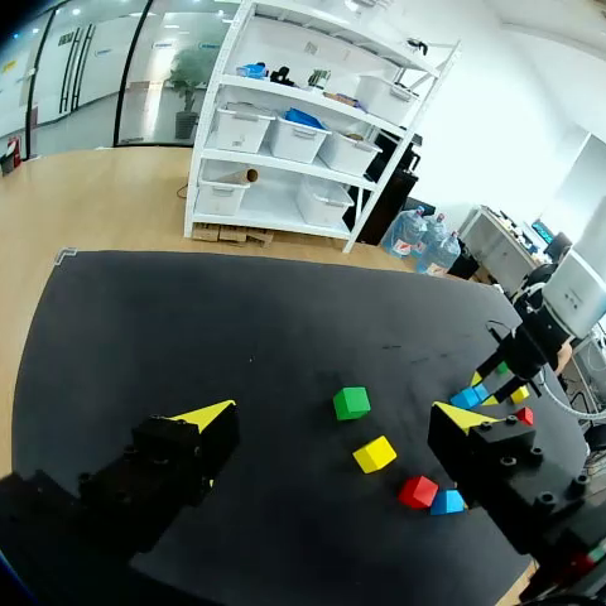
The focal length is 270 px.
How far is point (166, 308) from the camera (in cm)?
29.0
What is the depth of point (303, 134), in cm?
115.0
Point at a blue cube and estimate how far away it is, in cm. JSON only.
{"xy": [448, 501], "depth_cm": 23.1}
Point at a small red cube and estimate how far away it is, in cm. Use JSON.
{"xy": [417, 495], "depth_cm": 22.9}
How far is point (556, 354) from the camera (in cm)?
26.2
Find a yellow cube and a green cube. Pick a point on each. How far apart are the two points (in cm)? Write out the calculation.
Yellow cube: at (375, 455), depth ≈ 24.9 cm
Green cube: at (352, 404), depth ≈ 28.4 cm
Difference across the image ≈ 5.3 cm
Depth difference = 28.4 - 24.9 = 3.5 cm
Distance = sqrt(difference across the image^2 + depth difference^2) = sqrt(5.3^2 + 3.5^2) = 6.4 cm
